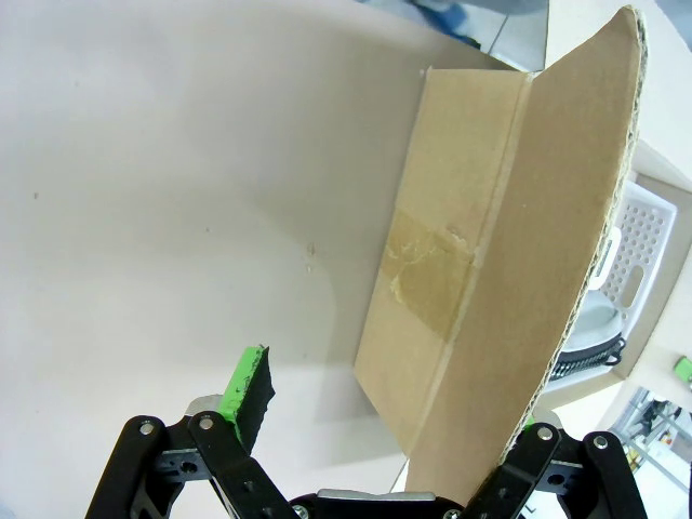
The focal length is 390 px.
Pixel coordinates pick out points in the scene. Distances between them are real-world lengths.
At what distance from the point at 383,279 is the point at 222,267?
0.372ft

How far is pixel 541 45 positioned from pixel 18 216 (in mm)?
416

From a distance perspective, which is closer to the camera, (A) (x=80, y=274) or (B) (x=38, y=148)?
(B) (x=38, y=148)

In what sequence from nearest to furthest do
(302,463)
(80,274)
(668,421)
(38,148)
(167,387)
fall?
1. (38,148)
2. (80,274)
3. (167,387)
4. (302,463)
5. (668,421)

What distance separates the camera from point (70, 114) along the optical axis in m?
0.177

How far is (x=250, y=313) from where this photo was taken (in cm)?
27.4

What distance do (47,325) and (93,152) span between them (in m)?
0.127

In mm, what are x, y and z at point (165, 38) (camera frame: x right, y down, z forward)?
(-103, -130, 182)

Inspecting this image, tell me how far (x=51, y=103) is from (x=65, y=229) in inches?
3.13

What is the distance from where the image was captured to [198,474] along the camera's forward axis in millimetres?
91

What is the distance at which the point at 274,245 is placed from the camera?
0.855 ft

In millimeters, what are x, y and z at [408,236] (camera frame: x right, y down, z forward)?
(39, -18, 242)

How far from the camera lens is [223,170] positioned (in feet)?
0.748

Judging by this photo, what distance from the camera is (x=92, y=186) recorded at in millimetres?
199

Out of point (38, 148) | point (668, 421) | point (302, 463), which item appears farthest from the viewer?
point (668, 421)

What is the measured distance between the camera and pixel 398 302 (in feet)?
0.791

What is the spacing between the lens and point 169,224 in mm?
228

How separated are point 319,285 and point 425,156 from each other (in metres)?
0.119

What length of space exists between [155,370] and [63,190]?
0.476ft

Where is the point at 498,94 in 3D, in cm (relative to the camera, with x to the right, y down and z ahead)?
(7.0, -7.8, 15.8)

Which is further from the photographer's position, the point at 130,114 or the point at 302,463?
the point at 302,463

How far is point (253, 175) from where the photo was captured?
0.236 meters

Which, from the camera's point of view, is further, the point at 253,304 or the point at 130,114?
the point at 253,304
